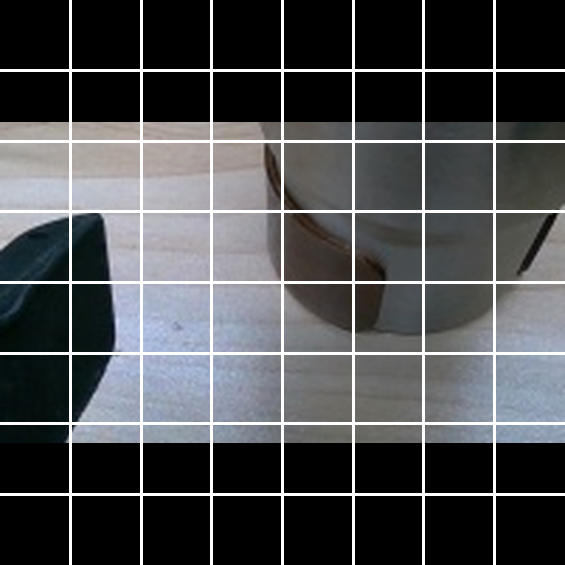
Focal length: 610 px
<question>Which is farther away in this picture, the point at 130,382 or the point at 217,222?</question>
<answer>The point at 217,222</answer>
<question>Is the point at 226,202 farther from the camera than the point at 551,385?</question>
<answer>Yes</answer>
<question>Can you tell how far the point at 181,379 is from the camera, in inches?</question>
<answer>5.6 inches</answer>
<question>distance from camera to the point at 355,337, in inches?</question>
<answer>5.8 inches</answer>
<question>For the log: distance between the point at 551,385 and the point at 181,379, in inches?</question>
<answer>3.4 inches</answer>
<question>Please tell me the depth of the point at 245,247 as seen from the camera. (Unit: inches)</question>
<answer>6.4 inches</answer>
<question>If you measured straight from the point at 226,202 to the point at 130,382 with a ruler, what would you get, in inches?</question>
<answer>2.2 inches</answer>
